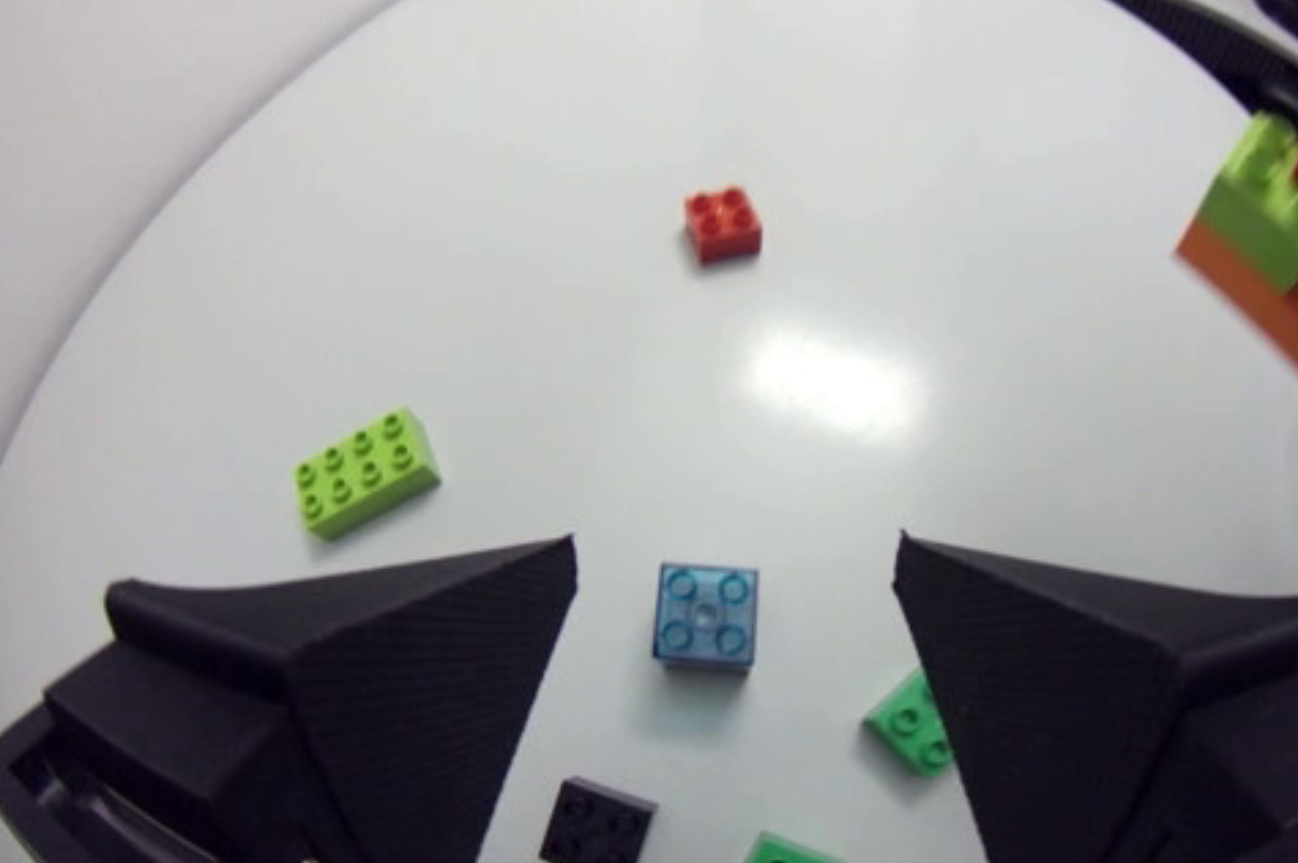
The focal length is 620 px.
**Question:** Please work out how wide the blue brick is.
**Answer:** 1.2 inches

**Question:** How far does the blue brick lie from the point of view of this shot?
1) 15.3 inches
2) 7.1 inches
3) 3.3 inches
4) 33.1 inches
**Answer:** 2

